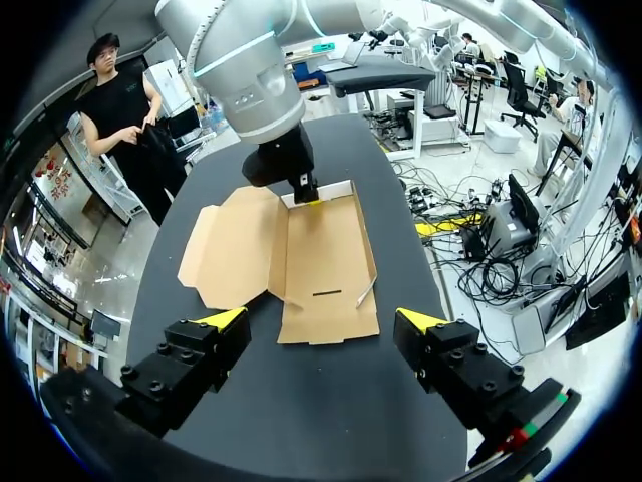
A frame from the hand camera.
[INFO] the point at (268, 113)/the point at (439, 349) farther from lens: The point at (268, 113)
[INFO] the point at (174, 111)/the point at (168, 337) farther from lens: The point at (174, 111)
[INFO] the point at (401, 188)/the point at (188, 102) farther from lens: The point at (188, 102)
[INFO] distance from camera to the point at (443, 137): 151.7 centimeters
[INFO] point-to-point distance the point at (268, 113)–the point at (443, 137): 189.5 centimeters
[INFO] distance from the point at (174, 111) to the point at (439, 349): 446.3 centimeters
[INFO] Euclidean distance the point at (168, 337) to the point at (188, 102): 481.9 centimeters
